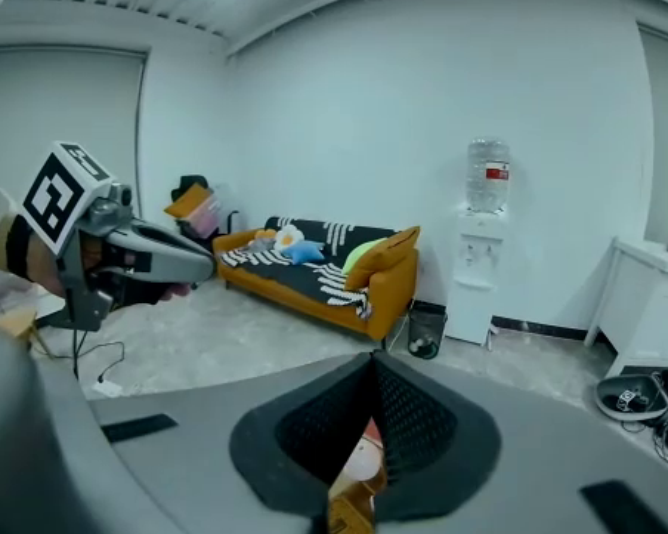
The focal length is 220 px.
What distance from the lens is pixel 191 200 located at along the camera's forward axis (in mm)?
2101

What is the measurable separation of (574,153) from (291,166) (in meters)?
2.335

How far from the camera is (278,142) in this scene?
6.859 ft

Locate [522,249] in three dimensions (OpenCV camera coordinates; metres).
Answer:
(1.262, -0.085, 1.178)

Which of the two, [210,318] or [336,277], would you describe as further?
[210,318]

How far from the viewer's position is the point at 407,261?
4.525 ft

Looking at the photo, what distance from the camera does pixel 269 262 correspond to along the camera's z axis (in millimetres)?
1800

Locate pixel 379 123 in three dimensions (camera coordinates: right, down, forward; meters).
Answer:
(0.316, -1.096, 1.467)

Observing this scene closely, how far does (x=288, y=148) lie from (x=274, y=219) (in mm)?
741

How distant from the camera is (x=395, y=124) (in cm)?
140.4

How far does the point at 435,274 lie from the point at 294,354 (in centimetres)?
114.5

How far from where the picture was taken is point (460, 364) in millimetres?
1188

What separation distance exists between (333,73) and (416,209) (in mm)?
1418

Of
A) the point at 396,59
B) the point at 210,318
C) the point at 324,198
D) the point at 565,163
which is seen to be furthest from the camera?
the point at 324,198

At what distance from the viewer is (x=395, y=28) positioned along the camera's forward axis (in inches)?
43.96

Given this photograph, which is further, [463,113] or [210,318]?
[210,318]

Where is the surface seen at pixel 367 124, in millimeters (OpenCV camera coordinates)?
(231, -1114, 1526)

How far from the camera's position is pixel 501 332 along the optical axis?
1.384 metres

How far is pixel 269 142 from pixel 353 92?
1.083 metres

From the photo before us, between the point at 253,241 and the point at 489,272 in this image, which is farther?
the point at 253,241

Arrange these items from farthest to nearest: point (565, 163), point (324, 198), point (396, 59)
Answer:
point (324, 198)
point (396, 59)
point (565, 163)

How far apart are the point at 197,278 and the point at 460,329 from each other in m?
1.538

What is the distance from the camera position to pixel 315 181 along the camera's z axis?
1967mm
